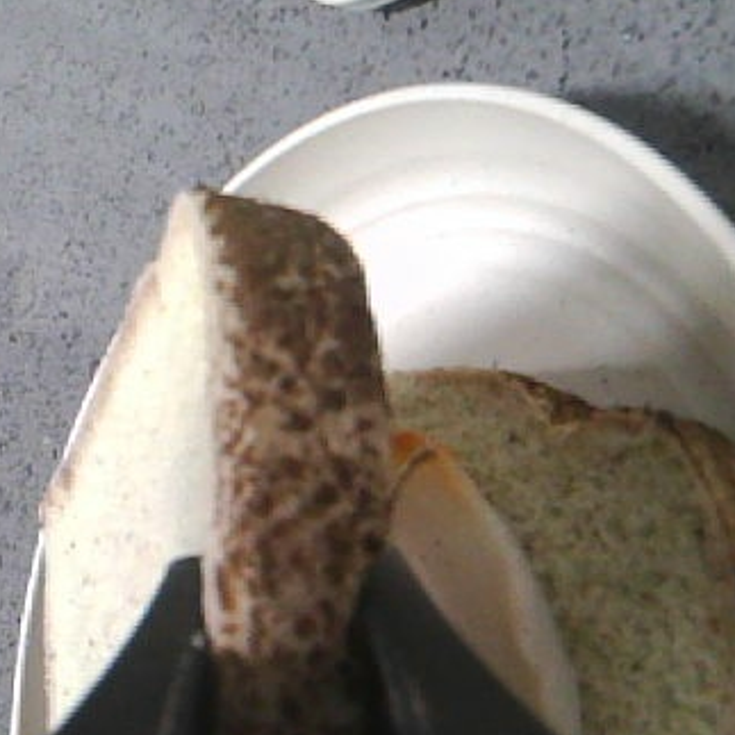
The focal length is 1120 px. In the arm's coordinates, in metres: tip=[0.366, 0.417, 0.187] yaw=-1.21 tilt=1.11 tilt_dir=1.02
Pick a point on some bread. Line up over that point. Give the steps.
Bread: pixel (647, 519)
Spot straight below the gripper: (591, 672)
Error right in the picture ≈ 0.011 m
Error up in the picture ≈ 0.018 m
Picture right, in the arm's axes = (cos(yaw), sin(yaw)) = (cos(-1.21), sin(-1.21)) = (0.353, -0.936)
Picture up, in the arm's axes = (-sin(yaw), cos(yaw)) = (0.936, 0.353)
Move = error right × picture right + error up × picture up = 0.011 × (0.353, -0.936) + 0.018 × (0.936, 0.353) = (0.021, -0.004) m
New position = tip + move = (0.366, 0.417) + (0.021, -0.004) = (0.387, 0.413) m
Distance to move = √(0.021² + (-0.004)²) = 0.021 m
Lined up before the move (within 0.02 m)? 0.021 ≥ 0.02, so no
